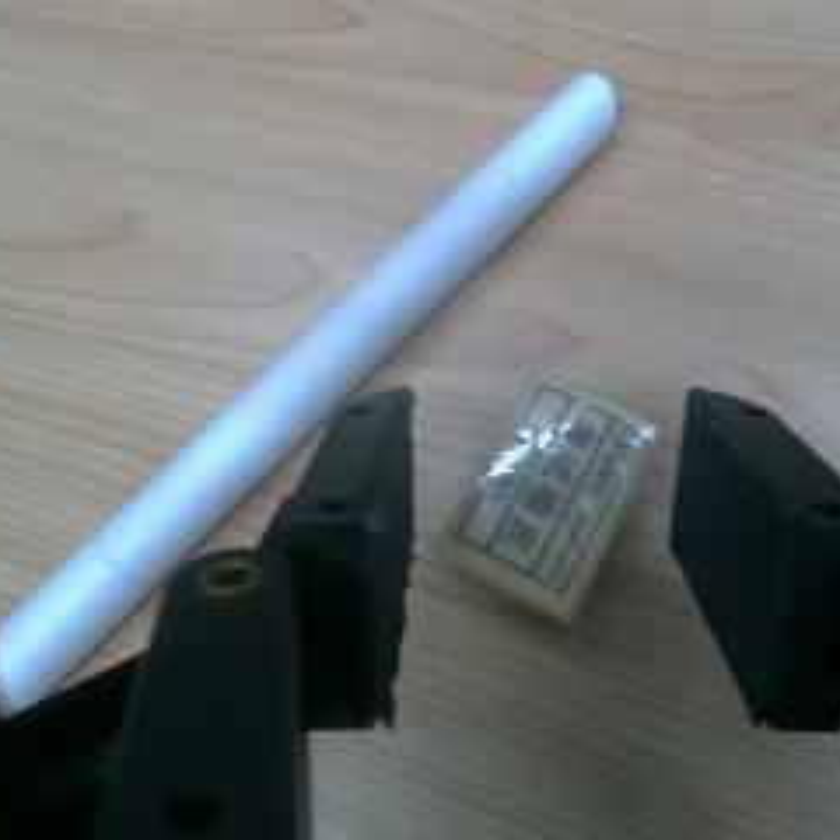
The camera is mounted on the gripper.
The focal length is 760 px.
### A puck slides from the wrapped eraser horizontally toward the left border of the image. Will it go over the image's central vertical line?
yes

### If the wrapped eraser were shoved to the right across the picture, would it head toward the edge or the middle?
the edge

